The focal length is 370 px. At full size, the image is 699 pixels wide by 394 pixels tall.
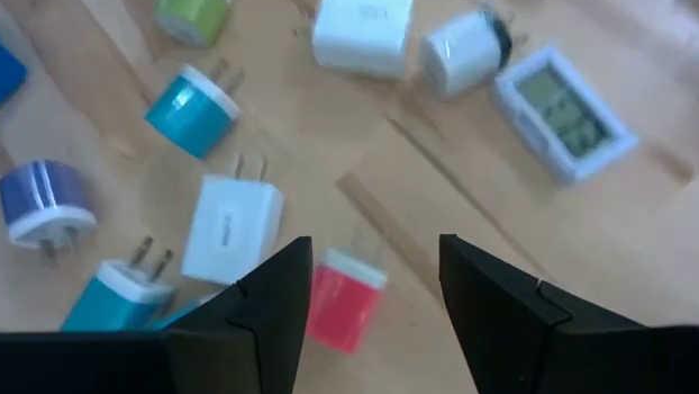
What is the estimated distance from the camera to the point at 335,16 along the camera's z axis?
0.177 metres

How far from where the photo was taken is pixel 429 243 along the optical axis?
176mm

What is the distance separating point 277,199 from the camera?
0.566 feet

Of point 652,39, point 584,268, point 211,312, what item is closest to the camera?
point 211,312

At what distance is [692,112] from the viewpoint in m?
0.179

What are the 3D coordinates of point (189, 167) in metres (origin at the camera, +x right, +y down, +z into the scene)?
(-0.087, -0.016, 0.198)

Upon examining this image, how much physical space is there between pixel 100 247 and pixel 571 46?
0.889 feet

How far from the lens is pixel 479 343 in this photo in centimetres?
8.2

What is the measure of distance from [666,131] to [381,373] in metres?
0.180

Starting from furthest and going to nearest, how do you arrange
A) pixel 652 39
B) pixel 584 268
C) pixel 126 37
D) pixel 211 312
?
pixel 126 37 → pixel 652 39 → pixel 584 268 → pixel 211 312

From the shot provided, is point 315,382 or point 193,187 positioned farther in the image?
point 193,187

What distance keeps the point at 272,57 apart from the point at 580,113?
0.530ft

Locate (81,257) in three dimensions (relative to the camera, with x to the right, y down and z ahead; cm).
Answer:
(-14.2, 3.2, 19.2)

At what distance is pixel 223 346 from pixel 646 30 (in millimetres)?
248

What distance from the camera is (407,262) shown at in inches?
6.91

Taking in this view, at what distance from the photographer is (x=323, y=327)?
5.75 inches

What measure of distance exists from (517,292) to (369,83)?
15.3cm

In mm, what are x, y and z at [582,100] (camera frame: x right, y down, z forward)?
(109, -45, 170)

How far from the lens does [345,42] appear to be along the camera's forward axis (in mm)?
176

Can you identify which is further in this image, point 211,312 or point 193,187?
point 193,187

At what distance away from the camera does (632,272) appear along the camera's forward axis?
6.51 inches

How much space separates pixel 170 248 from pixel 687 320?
24.3 cm

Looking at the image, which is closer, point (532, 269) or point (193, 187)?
point (532, 269)
